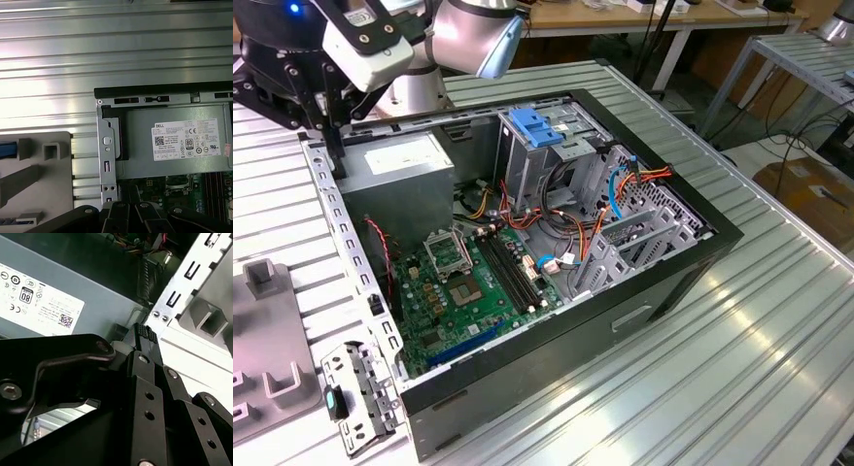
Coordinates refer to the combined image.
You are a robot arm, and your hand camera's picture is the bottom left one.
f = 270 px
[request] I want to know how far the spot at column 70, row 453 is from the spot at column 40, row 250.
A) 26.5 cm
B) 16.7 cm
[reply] B
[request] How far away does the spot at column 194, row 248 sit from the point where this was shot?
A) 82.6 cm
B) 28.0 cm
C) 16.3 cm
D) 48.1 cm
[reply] C
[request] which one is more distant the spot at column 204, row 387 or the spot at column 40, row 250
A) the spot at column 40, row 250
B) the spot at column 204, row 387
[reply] B
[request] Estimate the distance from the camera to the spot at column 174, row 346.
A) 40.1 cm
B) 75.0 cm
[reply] A
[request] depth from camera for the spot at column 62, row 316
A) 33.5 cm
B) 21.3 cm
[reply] B
